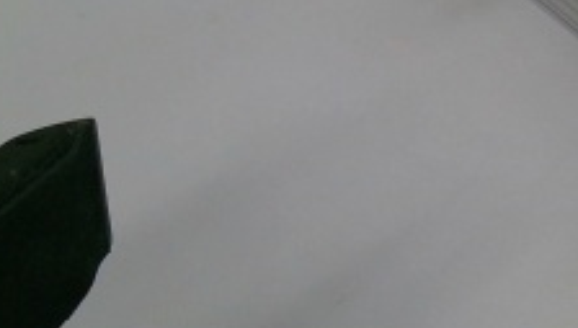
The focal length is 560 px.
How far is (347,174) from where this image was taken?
0.26m

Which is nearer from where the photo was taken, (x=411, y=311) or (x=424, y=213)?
(x=411, y=311)

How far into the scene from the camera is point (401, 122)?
0.905 ft

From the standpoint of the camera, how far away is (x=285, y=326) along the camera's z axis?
0.22 meters

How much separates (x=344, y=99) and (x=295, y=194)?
6.0cm

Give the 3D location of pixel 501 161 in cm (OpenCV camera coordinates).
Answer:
(10.6, -0.1, 27.1)

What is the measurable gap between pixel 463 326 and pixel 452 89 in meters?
0.13

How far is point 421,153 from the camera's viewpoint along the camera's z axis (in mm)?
267

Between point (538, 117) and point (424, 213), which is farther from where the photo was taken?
point (538, 117)

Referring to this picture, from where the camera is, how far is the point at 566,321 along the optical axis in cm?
23.1

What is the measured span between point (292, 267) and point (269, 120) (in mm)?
74

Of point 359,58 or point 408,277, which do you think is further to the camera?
point 359,58

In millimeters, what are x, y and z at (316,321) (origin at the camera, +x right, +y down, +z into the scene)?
(11, 61, 221)

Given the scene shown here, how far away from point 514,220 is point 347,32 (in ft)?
0.44

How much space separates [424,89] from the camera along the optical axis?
0.948ft

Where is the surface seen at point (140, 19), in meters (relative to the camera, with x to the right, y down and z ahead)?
(-0.075, -0.074, 0.291)

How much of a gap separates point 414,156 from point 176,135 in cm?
11.1

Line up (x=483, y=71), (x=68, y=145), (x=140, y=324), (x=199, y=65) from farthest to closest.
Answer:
1. (x=483, y=71)
2. (x=199, y=65)
3. (x=140, y=324)
4. (x=68, y=145)

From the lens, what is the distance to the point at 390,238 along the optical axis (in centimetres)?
24.2

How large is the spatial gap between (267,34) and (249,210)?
4.05 inches

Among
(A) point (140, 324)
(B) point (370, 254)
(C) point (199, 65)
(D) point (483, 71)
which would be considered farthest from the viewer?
(D) point (483, 71)

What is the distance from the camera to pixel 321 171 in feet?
0.84

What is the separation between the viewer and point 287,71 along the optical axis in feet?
0.93
